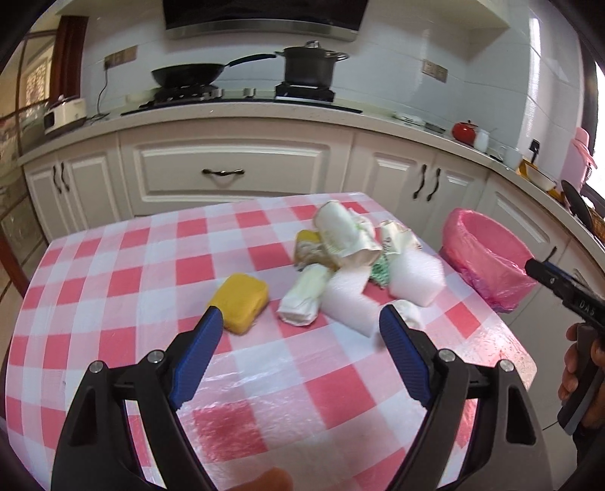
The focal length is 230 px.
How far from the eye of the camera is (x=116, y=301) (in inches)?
9.35

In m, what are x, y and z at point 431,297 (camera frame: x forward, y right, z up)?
(0.285, 0.182, -0.069)

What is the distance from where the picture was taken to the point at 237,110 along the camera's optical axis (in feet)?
1.675

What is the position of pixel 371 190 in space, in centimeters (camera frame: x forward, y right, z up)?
(71.9, 22.6, 18.9)

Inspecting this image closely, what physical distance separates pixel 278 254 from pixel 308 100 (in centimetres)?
61.9

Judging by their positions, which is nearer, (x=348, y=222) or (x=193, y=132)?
(x=348, y=222)

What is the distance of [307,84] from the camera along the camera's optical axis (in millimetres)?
682

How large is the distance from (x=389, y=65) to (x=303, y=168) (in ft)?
2.881

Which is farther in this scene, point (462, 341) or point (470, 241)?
point (470, 241)

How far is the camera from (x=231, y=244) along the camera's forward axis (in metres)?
0.365

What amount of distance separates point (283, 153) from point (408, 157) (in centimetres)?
39.1

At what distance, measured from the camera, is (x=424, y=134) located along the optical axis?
570mm

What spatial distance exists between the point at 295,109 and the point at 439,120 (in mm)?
1077

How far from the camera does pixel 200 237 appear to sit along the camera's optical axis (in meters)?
0.371

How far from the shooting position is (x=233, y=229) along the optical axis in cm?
40.0

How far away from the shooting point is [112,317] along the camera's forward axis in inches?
8.58

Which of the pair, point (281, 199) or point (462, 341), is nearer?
point (462, 341)

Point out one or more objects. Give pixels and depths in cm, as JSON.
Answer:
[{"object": "checked bench", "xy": [114, 264], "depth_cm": 28.8}, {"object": "yellow sponge", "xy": [240, 302], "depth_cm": 23.9}]
